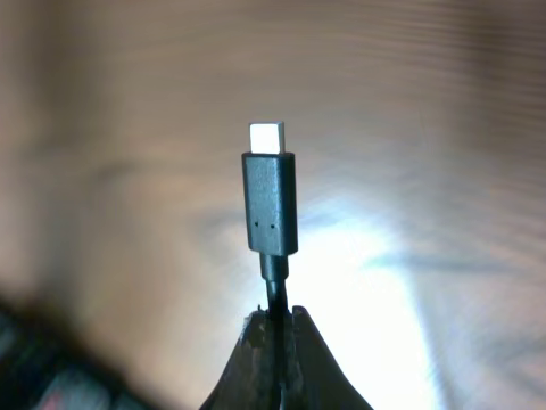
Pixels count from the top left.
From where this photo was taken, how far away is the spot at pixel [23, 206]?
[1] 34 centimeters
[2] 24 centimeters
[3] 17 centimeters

1

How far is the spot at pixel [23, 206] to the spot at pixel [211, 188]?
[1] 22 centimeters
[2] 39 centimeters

1

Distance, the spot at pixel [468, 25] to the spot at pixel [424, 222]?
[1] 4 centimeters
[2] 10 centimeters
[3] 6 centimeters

2

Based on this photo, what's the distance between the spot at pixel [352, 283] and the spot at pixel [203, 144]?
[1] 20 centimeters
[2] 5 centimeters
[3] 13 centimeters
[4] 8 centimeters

3

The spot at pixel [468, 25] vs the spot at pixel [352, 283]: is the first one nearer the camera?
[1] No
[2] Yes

2

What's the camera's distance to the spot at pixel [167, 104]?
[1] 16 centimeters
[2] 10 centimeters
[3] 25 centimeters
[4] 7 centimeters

3

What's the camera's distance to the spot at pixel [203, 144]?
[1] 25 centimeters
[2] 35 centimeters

1

